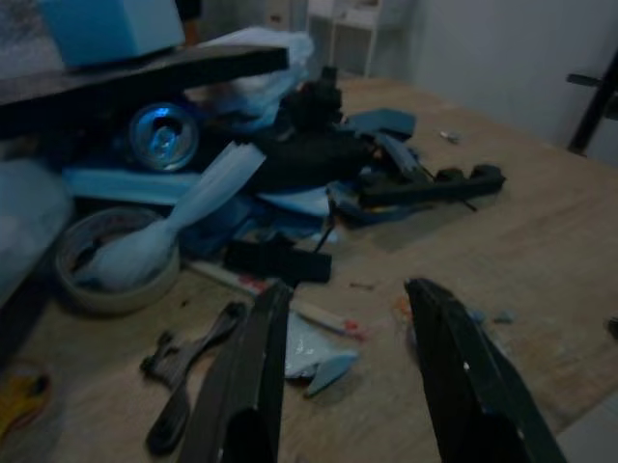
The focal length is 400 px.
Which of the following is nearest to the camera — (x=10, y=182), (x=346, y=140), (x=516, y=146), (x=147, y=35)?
(x=10, y=182)

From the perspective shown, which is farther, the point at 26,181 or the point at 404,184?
the point at 404,184

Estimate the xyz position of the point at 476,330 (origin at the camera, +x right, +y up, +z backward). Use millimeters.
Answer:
(35, -21, -84)

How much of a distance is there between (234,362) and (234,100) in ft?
1.140

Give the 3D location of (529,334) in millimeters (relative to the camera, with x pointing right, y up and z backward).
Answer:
(152, -72, -276)

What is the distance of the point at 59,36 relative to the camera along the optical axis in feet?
1.007

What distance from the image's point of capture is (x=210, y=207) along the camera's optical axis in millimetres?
291

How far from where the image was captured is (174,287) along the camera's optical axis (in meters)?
0.295

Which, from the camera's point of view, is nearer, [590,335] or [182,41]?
[590,335]

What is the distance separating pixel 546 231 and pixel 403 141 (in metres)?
0.204

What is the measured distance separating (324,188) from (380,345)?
0.178 meters

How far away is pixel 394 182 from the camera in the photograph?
1.224 ft

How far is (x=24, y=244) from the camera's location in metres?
0.238

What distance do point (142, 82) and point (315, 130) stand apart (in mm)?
222

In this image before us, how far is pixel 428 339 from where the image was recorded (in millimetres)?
96

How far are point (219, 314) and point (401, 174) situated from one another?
9.06 inches

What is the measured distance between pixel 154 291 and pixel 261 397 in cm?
23.7

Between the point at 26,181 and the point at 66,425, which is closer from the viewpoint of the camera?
the point at 66,425

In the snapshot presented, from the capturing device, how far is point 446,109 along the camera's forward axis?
2.229ft

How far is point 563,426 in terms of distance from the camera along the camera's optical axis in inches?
8.81

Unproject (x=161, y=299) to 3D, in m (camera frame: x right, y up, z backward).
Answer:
(-0.111, -0.049, -0.285)

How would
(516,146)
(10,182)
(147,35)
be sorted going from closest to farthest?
(10,182) → (147,35) → (516,146)

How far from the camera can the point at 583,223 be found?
0.390 m
